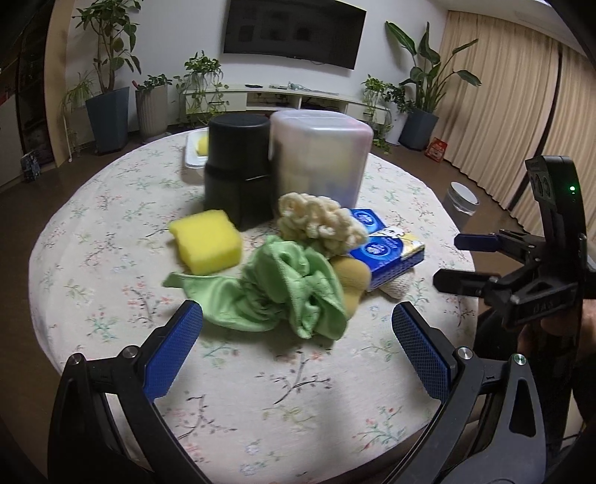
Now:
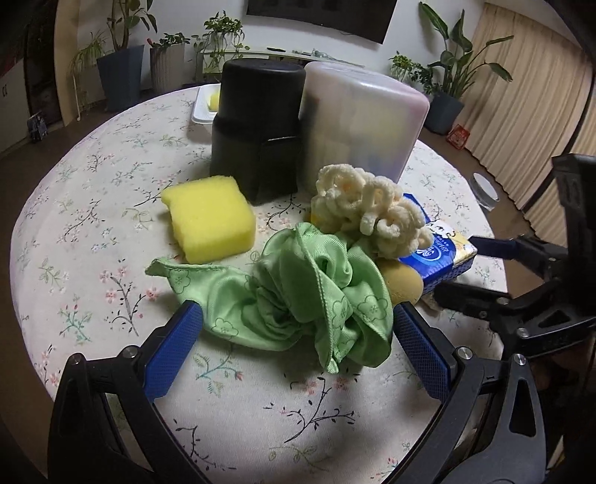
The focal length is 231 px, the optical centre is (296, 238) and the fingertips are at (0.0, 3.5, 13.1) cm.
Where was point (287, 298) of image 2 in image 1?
[264, 285]
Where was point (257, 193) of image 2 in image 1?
[242, 221]
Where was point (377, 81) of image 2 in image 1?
[327, 123]
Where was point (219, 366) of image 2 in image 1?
[220, 346]
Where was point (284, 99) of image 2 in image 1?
[256, 147]
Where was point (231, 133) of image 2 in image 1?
[218, 176]
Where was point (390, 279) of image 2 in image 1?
[341, 269]
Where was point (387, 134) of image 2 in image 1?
[338, 164]
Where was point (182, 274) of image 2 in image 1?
[191, 282]
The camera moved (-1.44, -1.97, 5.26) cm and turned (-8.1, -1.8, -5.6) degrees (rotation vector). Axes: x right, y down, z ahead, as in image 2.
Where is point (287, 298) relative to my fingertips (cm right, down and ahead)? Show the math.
Match in image 1: (264, 285)
Lens distortion: small
Without the rotation = (264, 285) rotated by (8.1, 1.8, 5.6) degrees = (269, 249)
Shift in y = 249 - 298 = -49 px
Pixels from centre = 249 - 238 = 11 px
Depth = (focal length * move down - pixels from centre * move ahead) / shift = (231 * (-1.97) - 11 * 5.26) / (-49) = (-455.07 - 57.86) / (-49) = -512.93 / (-49) = 10.5 cm
Right of the camera = (x - centre x) * depth / focal length = (287 - 296) * 10.5 / 231 = -0.4 cm
Down from the camera = (y - centre y) * depth / focal length = (298 - 238) * 10.5 / 231 = 2.7 cm
Offset = (right, down, depth) - fingertips = (-0.4, 2.7, 10.5) - (0.0, 3.5, 13.1) = (-0.4, -0.8, -2.6) cm
Is that point where the fingertips would close? maybe
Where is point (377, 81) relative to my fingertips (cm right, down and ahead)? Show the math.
Match in image 1: (327, 123)
Lens distortion: too large to triangulate
Estimated depth: about 14.4 cm
Right of the camera: about 6.5 cm
Down from the camera: about -12.5 cm
Offset = (right, down, depth) - fingertips = (6.5, -12.5, 14.4) - (0.0, 3.5, 13.1) = (6.5, -16.0, 1.3) cm
Is that point where the fingertips would close? no
